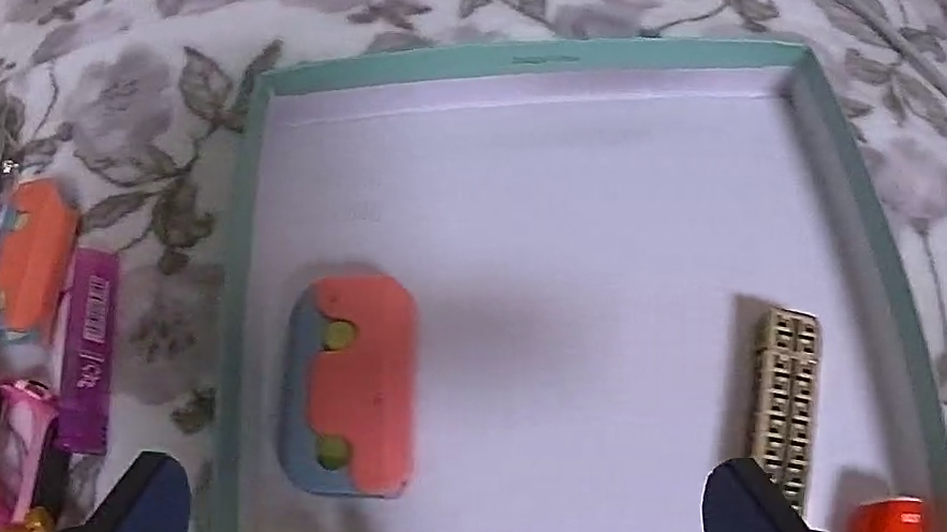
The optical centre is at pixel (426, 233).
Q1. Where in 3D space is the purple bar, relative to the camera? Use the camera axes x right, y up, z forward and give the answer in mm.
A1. -130, -31, 219

